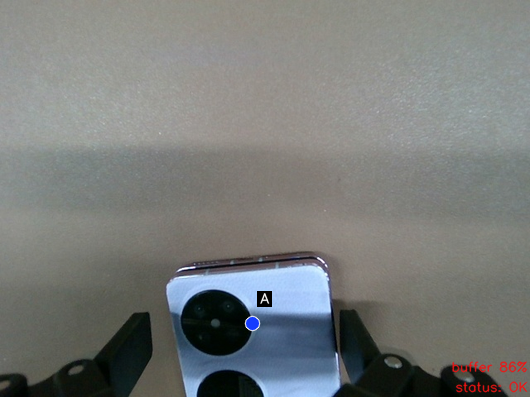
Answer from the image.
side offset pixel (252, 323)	right 0.004 m
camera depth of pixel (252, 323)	0.140 m
